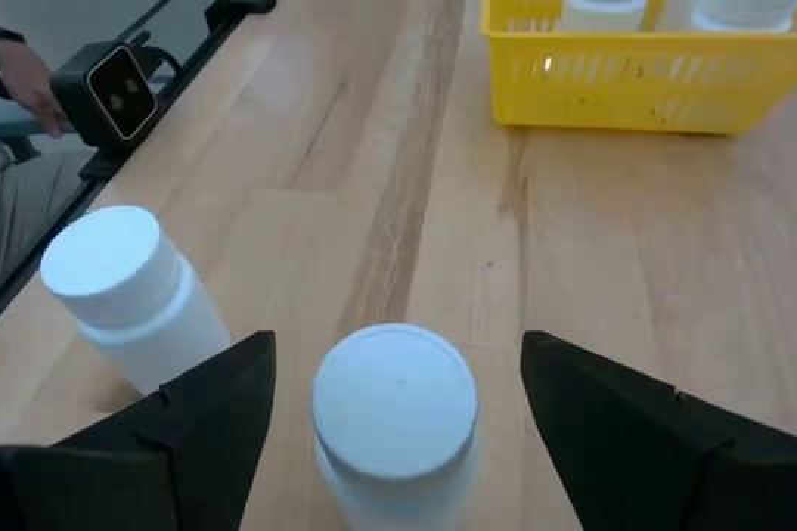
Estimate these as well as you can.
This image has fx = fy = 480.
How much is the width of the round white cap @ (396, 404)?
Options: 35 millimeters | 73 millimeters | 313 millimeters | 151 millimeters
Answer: 35 millimeters
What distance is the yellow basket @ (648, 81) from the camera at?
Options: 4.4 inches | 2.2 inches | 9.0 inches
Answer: 9.0 inches
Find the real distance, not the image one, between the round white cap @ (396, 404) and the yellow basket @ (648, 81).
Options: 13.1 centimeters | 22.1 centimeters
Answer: 22.1 centimeters
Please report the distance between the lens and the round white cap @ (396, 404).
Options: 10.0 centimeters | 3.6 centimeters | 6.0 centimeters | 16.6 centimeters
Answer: 10.0 centimeters
